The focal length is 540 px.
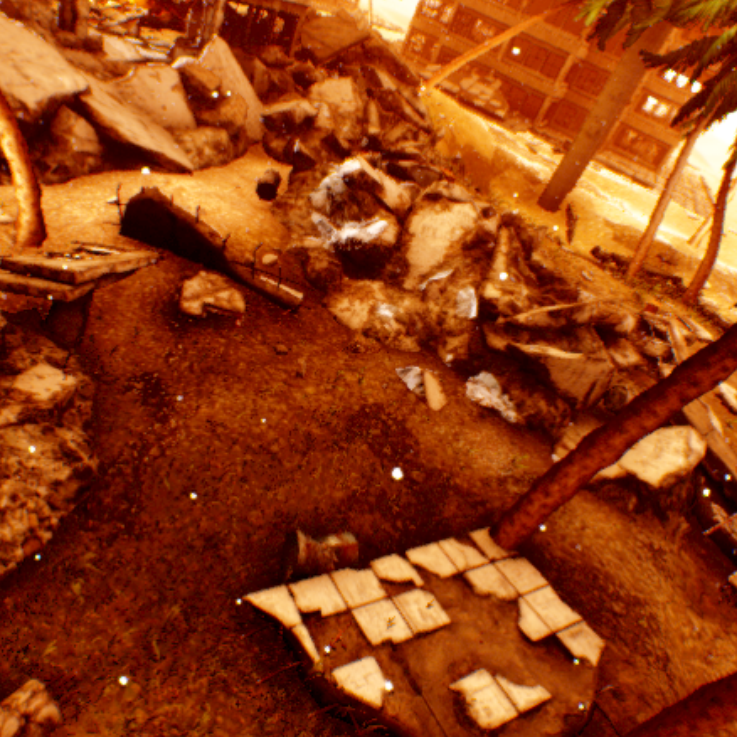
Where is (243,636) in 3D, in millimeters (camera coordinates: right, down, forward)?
(-1386, 2934, 6006)

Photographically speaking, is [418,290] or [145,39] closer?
[418,290]

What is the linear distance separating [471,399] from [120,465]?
628 cm

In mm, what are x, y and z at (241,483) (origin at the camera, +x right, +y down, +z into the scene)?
(-1727, 1541, 7310)

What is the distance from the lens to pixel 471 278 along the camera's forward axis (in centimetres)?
1234

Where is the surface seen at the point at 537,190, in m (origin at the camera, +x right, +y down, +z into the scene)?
(10.22, -10.84, 32.53)

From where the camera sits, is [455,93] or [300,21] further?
[455,93]

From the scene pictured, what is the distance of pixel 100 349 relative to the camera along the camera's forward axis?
8.28m

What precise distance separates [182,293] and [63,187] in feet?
13.0

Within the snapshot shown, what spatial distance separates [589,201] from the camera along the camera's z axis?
33.3m

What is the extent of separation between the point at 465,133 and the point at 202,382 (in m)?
27.4

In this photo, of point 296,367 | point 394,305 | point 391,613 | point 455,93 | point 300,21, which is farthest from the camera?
point 455,93

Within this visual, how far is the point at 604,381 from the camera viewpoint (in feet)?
35.1

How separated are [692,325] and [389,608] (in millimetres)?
15767

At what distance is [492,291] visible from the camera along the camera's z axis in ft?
36.0

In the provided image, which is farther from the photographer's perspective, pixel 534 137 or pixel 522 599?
pixel 534 137

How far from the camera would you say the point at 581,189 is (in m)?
34.5

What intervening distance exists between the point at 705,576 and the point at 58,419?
10.7 m

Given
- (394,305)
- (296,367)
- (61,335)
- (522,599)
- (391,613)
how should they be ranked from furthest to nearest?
(394,305) > (296,367) > (61,335) > (522,599) > (391,613)

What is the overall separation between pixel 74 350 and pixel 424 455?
555cm

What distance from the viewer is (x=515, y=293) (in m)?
11.9

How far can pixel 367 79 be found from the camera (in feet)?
71.2

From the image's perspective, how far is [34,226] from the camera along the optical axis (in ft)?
29.1
